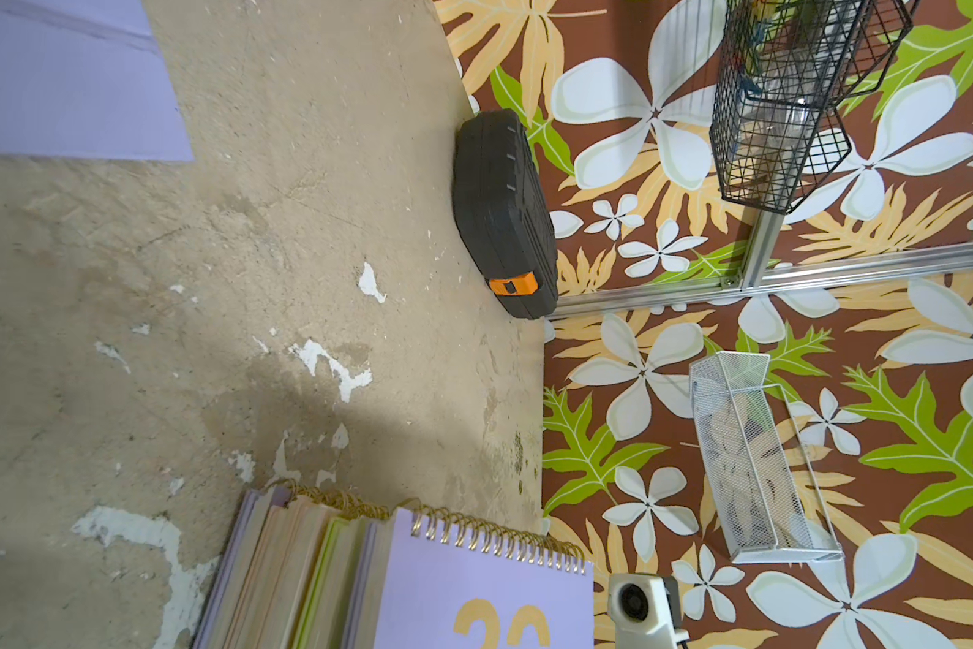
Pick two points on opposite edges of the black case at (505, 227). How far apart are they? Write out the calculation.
Real size: about 23.7 cm
Edge pixels: (474, 117), (531, 318)
Size in pixels = sqrt((531 - 474)^2 + (318 - 117)^2) = 209 px
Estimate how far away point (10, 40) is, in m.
0.112
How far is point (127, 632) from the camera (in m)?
0.133
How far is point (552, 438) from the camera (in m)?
0.810
